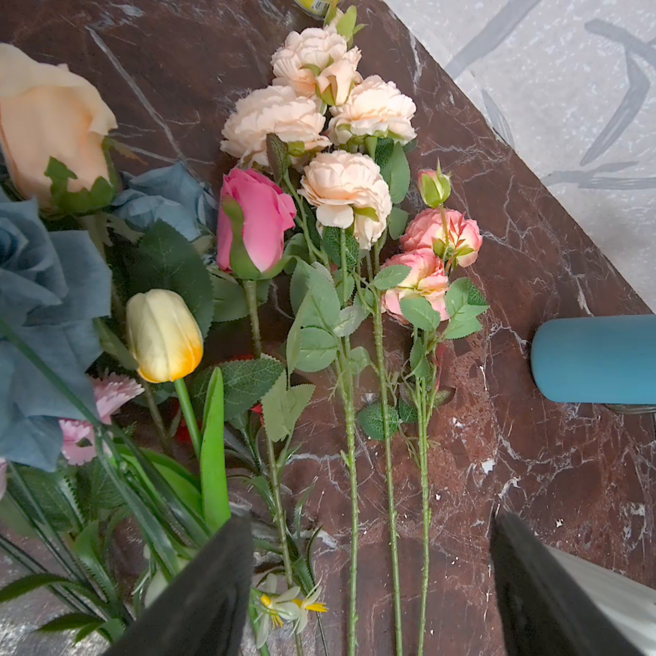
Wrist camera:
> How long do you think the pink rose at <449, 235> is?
7 centimeters or so.
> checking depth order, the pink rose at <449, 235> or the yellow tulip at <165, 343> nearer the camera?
Going with the yellow tulip.
